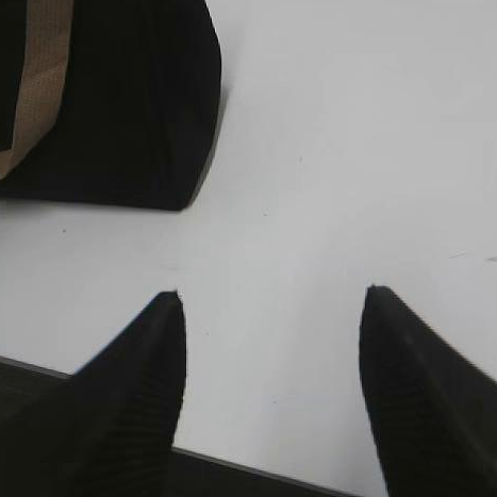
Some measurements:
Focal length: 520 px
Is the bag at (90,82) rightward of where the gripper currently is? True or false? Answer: False.
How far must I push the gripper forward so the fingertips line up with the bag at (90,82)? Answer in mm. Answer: 235 millimeters.
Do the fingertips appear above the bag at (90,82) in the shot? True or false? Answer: False.
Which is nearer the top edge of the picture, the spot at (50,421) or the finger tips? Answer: The finger tips.
